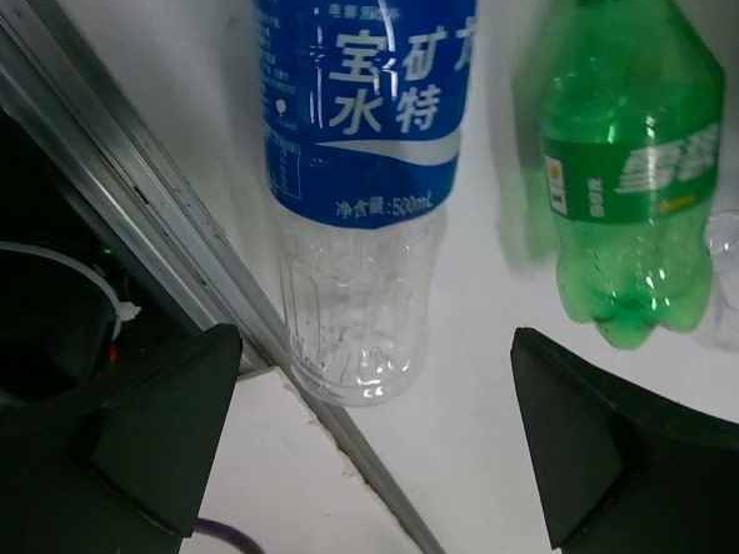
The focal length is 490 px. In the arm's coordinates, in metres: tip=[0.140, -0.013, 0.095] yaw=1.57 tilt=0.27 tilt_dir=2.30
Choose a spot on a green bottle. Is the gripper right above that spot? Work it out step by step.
Green bottle: pixel (629, 101)
Going straight down, the gripper lands at: (356, 263)
Gap right in the image ~ 0.092 m
Gap up in the image ~ 0.051 m
Image right, in the arm's axes = (cos(yaw), sin(yaw)) = (cos(1.57), sin(1.57)) = (0.001, 1.000)
Image up, in the arm's axes = (-sin(yaw), cos(yaw)) = (-1.000, 0.001)
Move = gap right * image right + gap up * image up = 0.092 * (0.001, 1.000) + 0.051 * (-1.000, 0.001) = (-0.051, 0.092) m
New position = tip + move = (0.140, -0.013) + (-0.051, 0.092) = (0.089, 0.079) m
Distance to move = sqrt((-0.051)**2 + 0.092**2) = 0.105 m
Lined up (within 0.02 m)? 0.105 >= 0.02, so no
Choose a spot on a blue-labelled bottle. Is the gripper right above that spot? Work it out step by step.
Blue-labelled bottle: pixel (368, 54)
Going straight down, the gripper lands at: (356, 263)
Gap right in the image ~ 0.005 m
Gap up in the image ~ 0.074 m
Image right, in the arm's axes = (cos(yaw), sin(yaw)) = (cos(1.57), sin(1.57)) = (0.001, 1.000)
Image up, in the arm's axes = (-sin(yaw), cos(yaw)) = (-1.000, 0.001)
Move = gap right * image right + gap up * image up = 0.005 * (0.001, 1.000) + 0.074 * (-1.000, 0.001) = (-0.074, 0.005) m
New position = tip + move = (0.140, -0.013) + (-0.074, 0.005) = (0.066, -0.008) m
Distance to move = sqrt((-0.074)**2 + 0.005**2) = 0.074 m
Lined up (within 0.02 m)? 0.074 >= 0.02, so no
